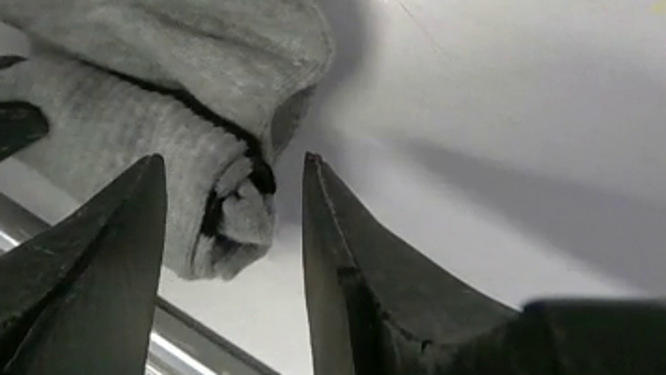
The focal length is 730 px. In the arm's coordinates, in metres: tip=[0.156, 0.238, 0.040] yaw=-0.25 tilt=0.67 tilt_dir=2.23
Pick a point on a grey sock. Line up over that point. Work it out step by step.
Grey sock: at (157, 10)
Spot straight below the gripper: (290, 126)
Gap right in the picture ≈ -0.038 m
Gap up in the picture ≈ 0.020 m
Picture right, in the arm's axes = (cos(yaw), sin(yaw)) = (cos(-0.25), sin(-0.25)) = (0.969, -0.247)
Picture up, in the arm's axes = (-sin(yaw), cos(yaw)) = (0.247, 0.969)
Move = gap right * picture right + gap up * picture up = -0.038 * (0.969, -0.247) + 0.020 * (0.247, 0.969) = (-0.032, 0.029) m
New position = tip + move = (0.156, 0.238) + (-0.032, 0.029) = (0.124, 0.267) m
Distance to move = sqrt((-0.032)^2 + 0.029^2) = 0.043 m
Lined up already (within 0.02 m)? 0.043 >= 0.02, so no
